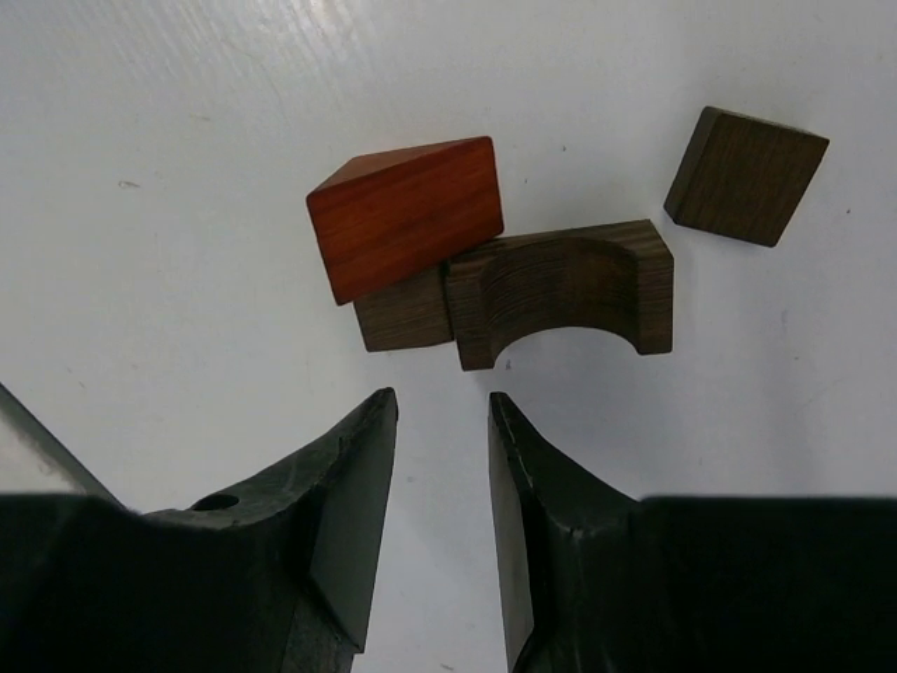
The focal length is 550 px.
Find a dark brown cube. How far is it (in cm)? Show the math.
Pixel: (749, 168)
Edges: (683, 158), (800, 197)
Apparent size = sqrt((800 - 683)**2 + (197 - 158)**2) = 123 px
Physical size ~ 3.1 cm
Distance = focal length * physical size / apparent size = 550 * 3.1 / 123 = 13.9 cm
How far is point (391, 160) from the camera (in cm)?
14.7
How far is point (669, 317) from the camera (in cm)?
14.6
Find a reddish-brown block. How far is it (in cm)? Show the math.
Pixel: (394, 213)
Edges: (392, 152), (427, 266)
Apparent size = sqrt((427 - 392)**2 + (266 - 152)**2) = 119 px
Physical size ~ 3.2 cm
Distance = focal length * physical size / apparent size = 550 * 3.2 / 119 = 14.8 cm
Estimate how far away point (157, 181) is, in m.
0.173
